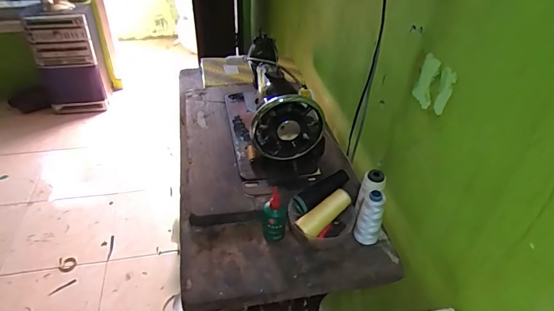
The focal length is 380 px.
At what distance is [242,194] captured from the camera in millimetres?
780

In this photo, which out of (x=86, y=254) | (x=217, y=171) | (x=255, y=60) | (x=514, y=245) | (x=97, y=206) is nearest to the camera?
(x=514, y=245)

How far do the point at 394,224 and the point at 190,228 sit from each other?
1.343ft

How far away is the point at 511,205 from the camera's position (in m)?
0.477

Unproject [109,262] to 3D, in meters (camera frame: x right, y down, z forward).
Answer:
(-0.655, 0.419, 1.479)

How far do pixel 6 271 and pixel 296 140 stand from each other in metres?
1.342

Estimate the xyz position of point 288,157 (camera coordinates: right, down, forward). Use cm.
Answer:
(2.2, 0.3, 74.5)

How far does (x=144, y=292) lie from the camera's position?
1.385m

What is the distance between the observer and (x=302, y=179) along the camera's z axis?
83.4cm

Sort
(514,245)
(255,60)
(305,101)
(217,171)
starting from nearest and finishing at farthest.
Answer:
(514,245) → (305,101) → (217,171) → (255,60)

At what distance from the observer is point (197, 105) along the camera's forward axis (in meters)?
1.033

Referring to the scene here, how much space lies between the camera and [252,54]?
2.970ft

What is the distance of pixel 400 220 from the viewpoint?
0.758 metres

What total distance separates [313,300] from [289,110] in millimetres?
677

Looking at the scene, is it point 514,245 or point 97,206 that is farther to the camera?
point 97,206

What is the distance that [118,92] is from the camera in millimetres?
2472

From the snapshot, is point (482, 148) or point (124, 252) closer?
point (482, 148)

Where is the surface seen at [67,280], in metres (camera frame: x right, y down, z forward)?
(-0.788, 0.471, 1.416)

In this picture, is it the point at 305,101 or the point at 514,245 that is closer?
the point at 514,245

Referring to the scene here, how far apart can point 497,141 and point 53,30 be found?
216.4 centimetres

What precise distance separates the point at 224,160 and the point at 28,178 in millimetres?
1441

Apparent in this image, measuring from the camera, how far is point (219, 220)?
737mm

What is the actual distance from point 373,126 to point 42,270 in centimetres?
134.5
